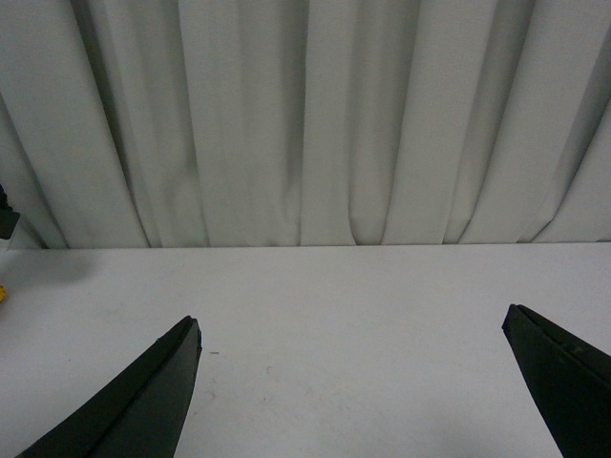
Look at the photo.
Would the spot at pixel 293,74 be more than 200 millimetres from the camera in this shot?
Answer: Yes.
Depth check: is the spot at pixel 345,61 in front of the spot at pixel 153,349 from the camera's point of view?
Answer: No.
I'd like to know the distance between the spot at pixel 196,360 and the spot at pixel 153,349. A rough figure will do.
Answer: 18 millimetres.
How do the spot at pixel 318,188 and the spot at pixel 141,398 compare, which is closer to the camera?
Answer: The spot at pixel 141,398.
Camera distance of the spot at pixel 196,360? A rough figure will do.
Answer: 103 millimetres.
What's the depth of the spot at pixel 469,408 in this frame? A rough figure will do.
Answer: 371 millimetres.
Measure how far the spot at pixel 345,61 and the spot at pixel 141,398 are from each other. A rough figure will do.
Answer: 440 millimetres.
The spot at pixel 318,188 from the spot at pixel 469,408, distance? A rough figure will do.
Answer: 327 millimetres.
